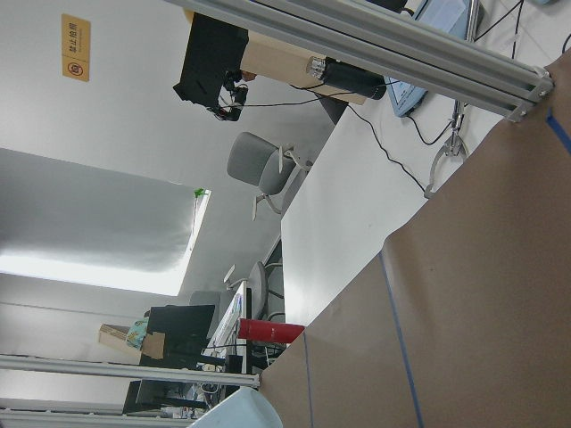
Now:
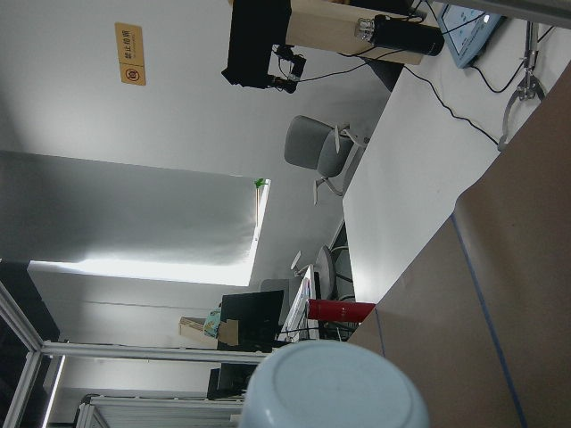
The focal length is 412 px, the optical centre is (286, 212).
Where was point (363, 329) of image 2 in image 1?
[291, 352]
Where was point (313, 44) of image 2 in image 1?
[266, 72]
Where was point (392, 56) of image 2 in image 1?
[338, 95]
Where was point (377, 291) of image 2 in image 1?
[307, 312]
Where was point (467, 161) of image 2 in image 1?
[397, 202]
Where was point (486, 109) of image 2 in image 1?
[417, 157]
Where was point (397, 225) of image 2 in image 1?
[330, 252]
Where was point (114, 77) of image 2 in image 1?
[54, 68]
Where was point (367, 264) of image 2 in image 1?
[299, 285]
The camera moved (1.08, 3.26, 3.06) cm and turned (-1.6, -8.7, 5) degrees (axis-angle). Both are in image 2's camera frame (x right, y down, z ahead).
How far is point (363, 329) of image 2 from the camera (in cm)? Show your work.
In image 1: (291, 352)
Lens distortion: small
Corrected for the turn = (291, 352) rotated by (1.6, 8.7, -5) degrees = (366, 338)
Disparity in y = 338 - 329 = 9 px, too small to triangulate
Depth by eye ≈ 114.0 cm
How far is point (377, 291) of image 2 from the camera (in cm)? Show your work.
In image 1: (307, 312)
Lens distortion: small
Corrected for the turn = (307, 312) rotated by (1.6, 8.7, -5) degrees = (379, 297)
Disparity in y = 297 - 291 = 6 px, too small to triangulate
Depth by eye ≈ 133.7 cm
